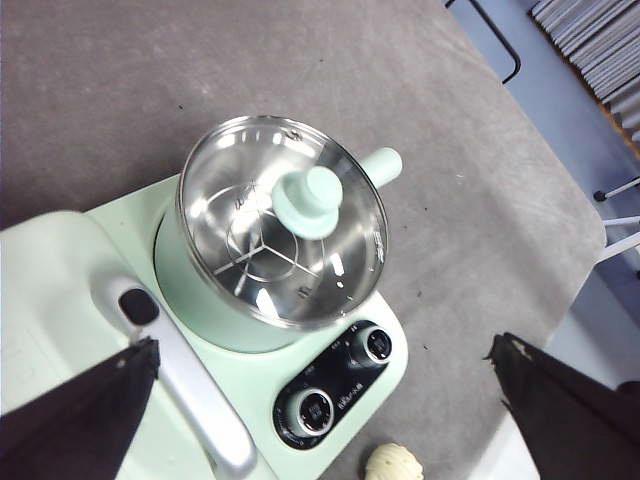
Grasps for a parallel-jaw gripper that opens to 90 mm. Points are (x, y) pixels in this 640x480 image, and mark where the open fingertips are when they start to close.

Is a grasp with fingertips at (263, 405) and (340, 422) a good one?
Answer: Yes

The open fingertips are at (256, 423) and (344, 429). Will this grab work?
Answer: Yes

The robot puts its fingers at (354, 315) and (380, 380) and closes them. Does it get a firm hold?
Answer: No

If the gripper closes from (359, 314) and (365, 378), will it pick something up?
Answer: No

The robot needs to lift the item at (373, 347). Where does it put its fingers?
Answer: [[358, 375], [383, 319]]

